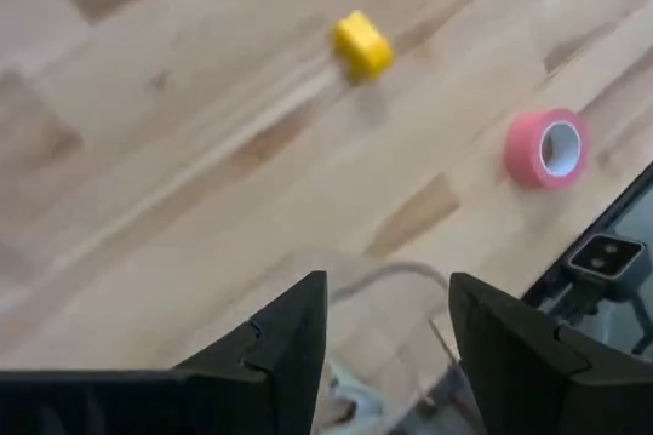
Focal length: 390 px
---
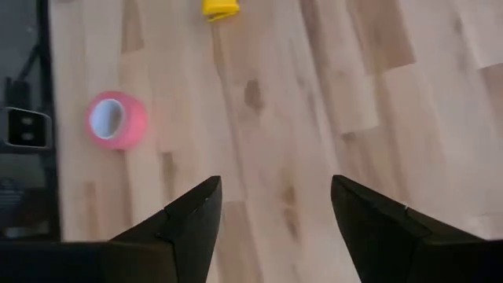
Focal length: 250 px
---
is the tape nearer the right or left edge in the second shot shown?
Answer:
left
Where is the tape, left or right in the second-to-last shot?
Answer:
right
